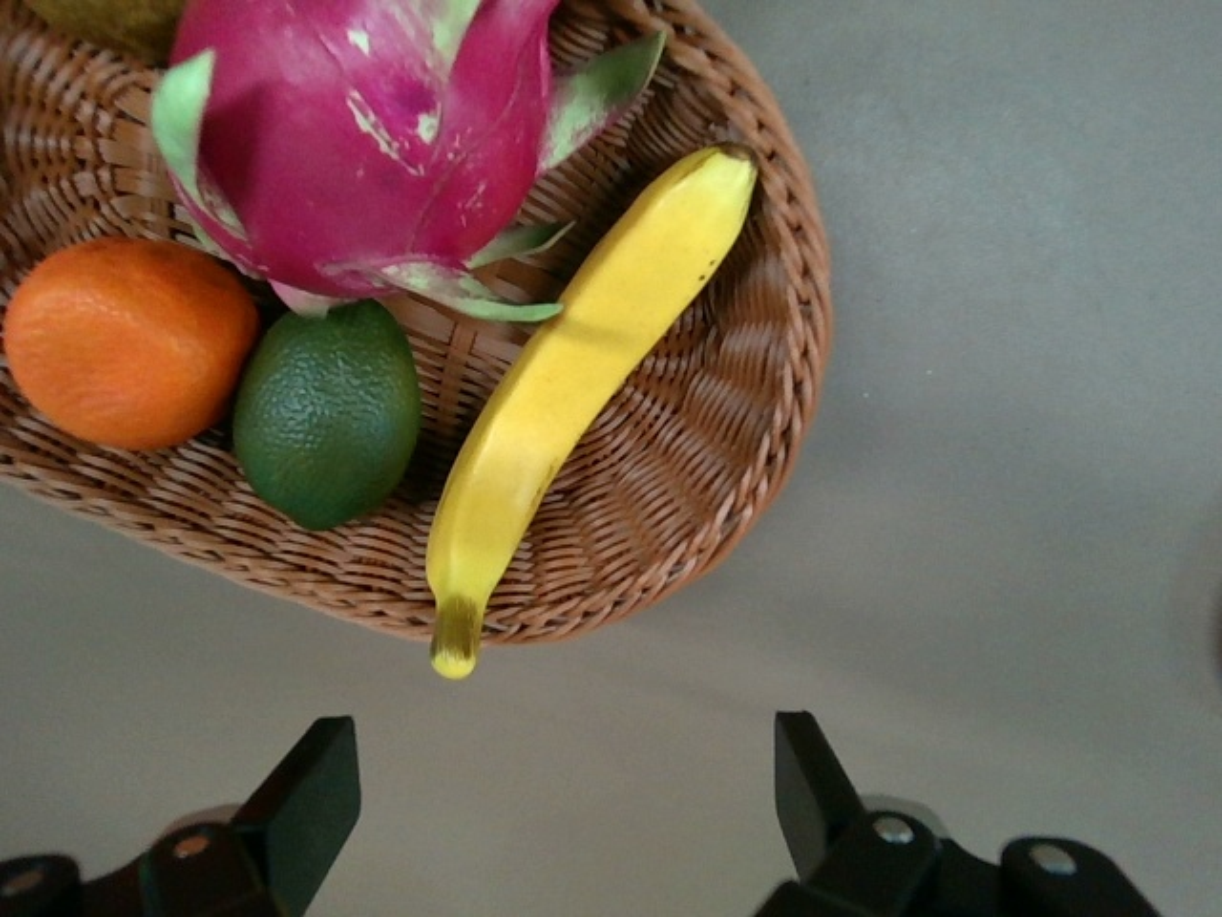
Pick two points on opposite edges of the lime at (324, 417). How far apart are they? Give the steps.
True size ≈ 6.3 cm
Edge pixels: (234, 434), (418, 401)
Size in pixels = √((418 - 234)² + (434 - 401)²) = 187 px
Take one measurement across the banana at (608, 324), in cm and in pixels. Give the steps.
True size ≈ 17.6 cm
Edge pixels: (437, 604), (718, 145)
Size in pixels = √((718 - 437)² + (604 - 145)²) = 538 px
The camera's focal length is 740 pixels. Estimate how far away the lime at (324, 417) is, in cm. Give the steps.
Depth = focal length · true size / size in pixels = 740 · 6.3 / 187 = 24.9 cm
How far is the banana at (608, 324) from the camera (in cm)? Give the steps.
Depth = focal length · true size / size in pixels = 740 · 17.6 / 538 = 24.2 cm
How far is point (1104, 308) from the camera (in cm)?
31.8
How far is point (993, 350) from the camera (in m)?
0.323
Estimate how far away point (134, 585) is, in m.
0.344
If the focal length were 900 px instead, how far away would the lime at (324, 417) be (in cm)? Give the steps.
Depth = focal length · true size / size in pixels = 900 · 6.3 / 187 = 30.3 cm
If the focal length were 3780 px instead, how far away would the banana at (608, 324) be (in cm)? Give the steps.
Depth = focal length · true size / size in pixels = 3780 · 17.6 / 538 = 123.7 cm
